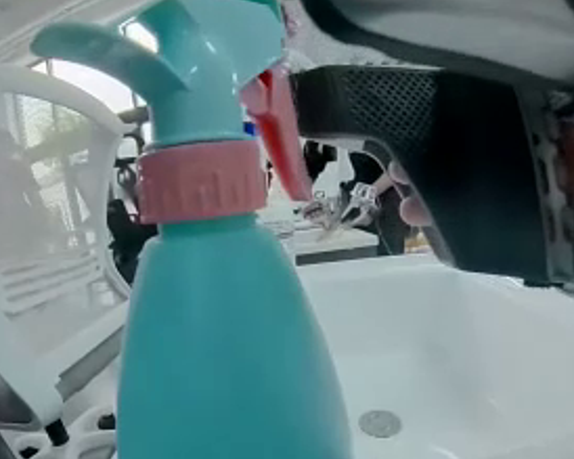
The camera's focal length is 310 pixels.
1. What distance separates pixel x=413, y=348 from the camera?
roughly 54cm
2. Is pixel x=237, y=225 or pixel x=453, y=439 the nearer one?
pixel x=237, y=225
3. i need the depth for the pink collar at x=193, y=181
roughly 8cm
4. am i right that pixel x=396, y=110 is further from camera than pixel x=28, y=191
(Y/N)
N
